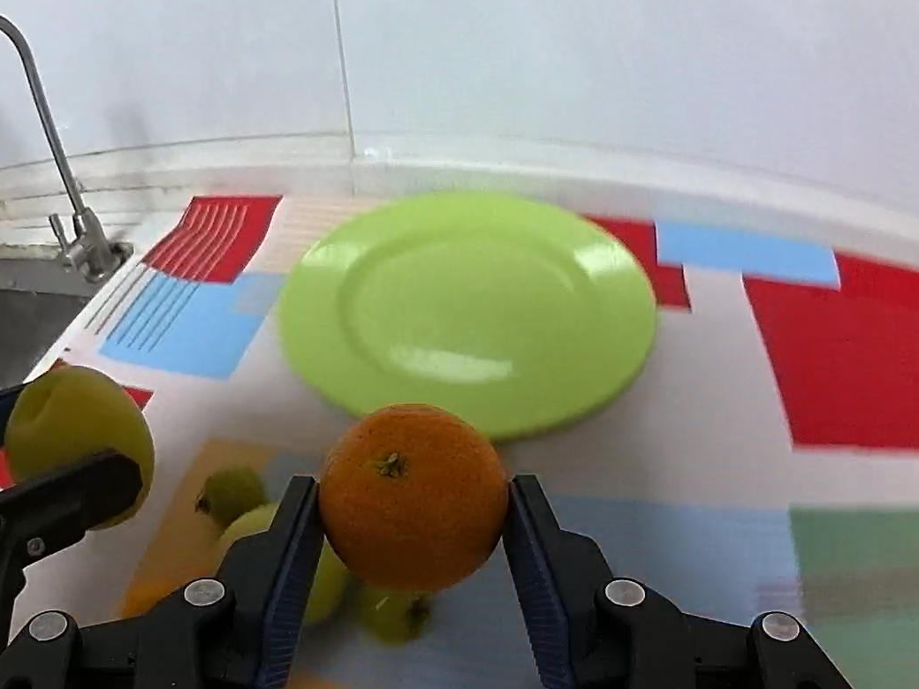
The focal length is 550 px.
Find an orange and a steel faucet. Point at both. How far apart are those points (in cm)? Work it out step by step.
Orange: at (412, 486), depth ≈ 10.0 cm
Steel faucet: at (87, 251), depth ≈ 40.1 cm
Difference across the image ≈ 29.5 cm
Depth difference = 40.1 - 10.0 = 30.1 cm
Total distance = √(difference across the image² + depth difference²) = √(29.5² + 30.1²) = 42.1 cm
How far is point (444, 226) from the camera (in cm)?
37.5
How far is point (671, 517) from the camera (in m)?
0.217
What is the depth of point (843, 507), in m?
0.203
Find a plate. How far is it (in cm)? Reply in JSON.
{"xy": [500, 311], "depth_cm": 31.9}
